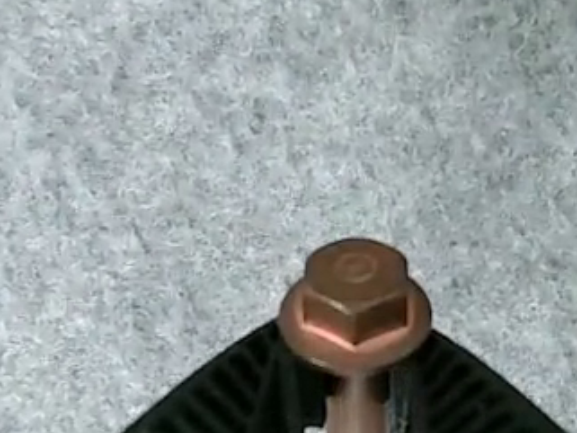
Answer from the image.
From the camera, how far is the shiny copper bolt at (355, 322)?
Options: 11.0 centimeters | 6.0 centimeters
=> 11.0 centimeters
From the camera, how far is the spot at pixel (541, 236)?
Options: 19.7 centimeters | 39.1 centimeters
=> 19.7 centimeters
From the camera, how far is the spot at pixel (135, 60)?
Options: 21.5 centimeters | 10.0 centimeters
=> 21.5 centimeters
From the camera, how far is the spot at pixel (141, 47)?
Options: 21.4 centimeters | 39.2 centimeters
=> 21.4 centimeters
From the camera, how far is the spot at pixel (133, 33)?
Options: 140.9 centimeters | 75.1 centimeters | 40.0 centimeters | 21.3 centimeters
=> 21.3 centimeters
